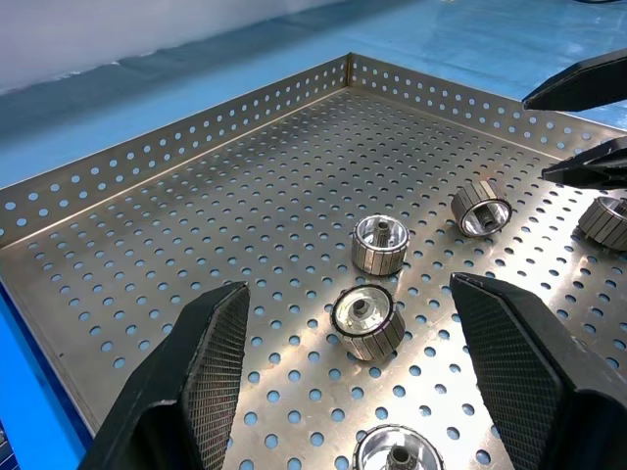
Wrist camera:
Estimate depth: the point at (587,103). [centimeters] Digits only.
24.3
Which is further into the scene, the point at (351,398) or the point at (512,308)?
point at (351,398)
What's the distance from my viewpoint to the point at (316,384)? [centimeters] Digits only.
21.2
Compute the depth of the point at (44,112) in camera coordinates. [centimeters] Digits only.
43.0
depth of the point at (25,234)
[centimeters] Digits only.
28.6
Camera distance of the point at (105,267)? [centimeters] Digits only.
26.9
